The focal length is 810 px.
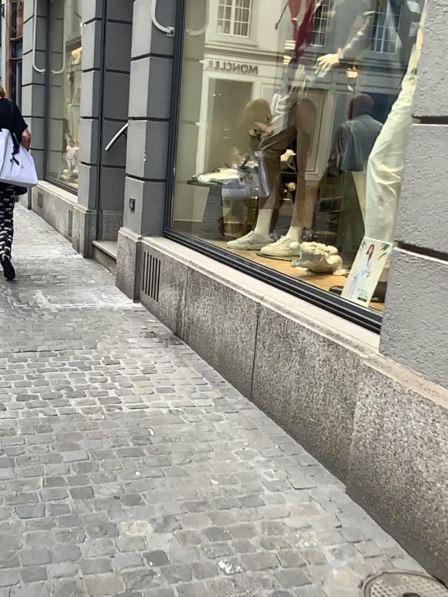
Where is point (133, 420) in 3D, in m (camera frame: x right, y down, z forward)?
(-0.40, 0.54, 3.55)

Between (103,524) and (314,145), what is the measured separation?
3097 mm

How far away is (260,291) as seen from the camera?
395 centimetres

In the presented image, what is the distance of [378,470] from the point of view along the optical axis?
111 inches

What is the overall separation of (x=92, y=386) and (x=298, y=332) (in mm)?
1115

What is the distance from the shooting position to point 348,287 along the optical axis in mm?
3679

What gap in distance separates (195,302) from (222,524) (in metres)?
2.04

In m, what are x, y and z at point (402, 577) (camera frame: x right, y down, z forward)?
(0.54, 0.84, 2.41)

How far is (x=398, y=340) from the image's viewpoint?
2.77 metres

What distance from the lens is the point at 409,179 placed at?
8.91 ft

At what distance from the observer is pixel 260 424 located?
3631 mm

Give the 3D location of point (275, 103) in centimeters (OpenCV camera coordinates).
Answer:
(31, -118, 503)

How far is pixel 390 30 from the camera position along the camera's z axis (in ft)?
13.4

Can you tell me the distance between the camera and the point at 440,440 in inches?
96.8

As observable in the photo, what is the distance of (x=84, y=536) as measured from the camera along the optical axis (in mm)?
2553

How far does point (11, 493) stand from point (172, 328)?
2.24 m
